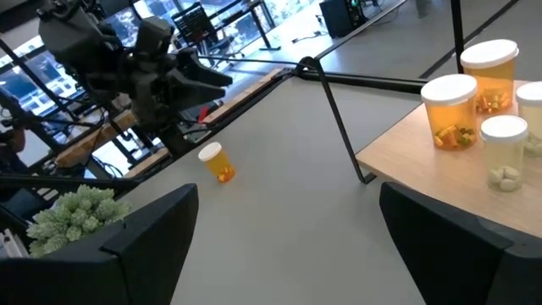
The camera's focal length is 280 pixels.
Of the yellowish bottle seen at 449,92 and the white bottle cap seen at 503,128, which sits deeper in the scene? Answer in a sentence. Seen from the camera, of the yellowish bottle seen at 449,92 and the white bottle cap seen at 503,128 the further one is the yellowish bottle.
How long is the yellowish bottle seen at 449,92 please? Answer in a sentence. Measured end to end, the yellowish bottle seen at 449,92 is approximately 7.5 centimeters.
